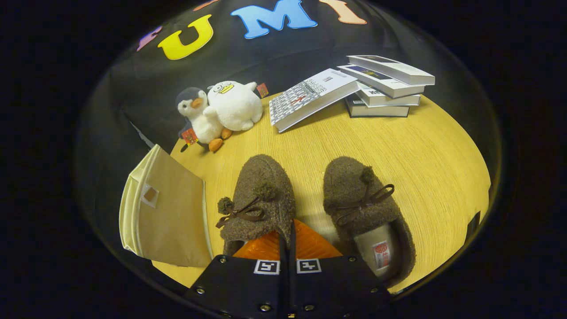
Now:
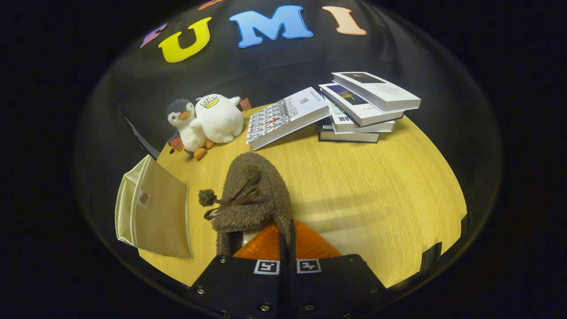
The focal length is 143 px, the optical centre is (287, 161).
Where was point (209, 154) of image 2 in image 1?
[227, 145]
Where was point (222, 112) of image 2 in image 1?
[239, 97]
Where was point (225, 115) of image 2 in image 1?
[242, 99]
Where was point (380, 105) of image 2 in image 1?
[405, 79]
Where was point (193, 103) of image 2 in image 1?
[205, 91]
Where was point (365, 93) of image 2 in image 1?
[387, 70]
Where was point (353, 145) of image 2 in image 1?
[386, 119]
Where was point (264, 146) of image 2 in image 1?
[292, 126]
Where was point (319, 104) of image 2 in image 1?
[346, 79]
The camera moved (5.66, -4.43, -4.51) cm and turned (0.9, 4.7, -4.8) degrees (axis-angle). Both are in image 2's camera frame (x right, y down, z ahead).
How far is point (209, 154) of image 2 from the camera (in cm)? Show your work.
Same point in image 1: (227, 145)
Lens distortion: too large to triangulate
Depth ~ 44.9 cm
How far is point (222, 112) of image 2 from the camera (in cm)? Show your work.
Same point in image 1: (239, 97)
Lens distortion: too large to triangulate
Depth ~ 38.9 cm
